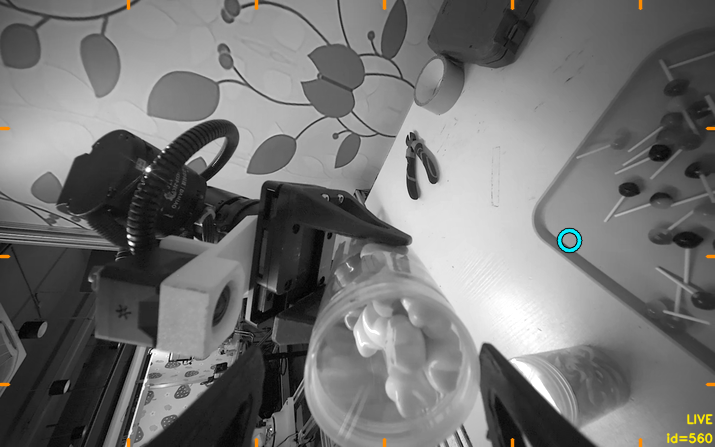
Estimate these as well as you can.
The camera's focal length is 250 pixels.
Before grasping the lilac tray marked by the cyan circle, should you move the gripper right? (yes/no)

Yes

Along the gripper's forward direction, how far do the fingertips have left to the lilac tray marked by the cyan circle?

About 18.5 cm

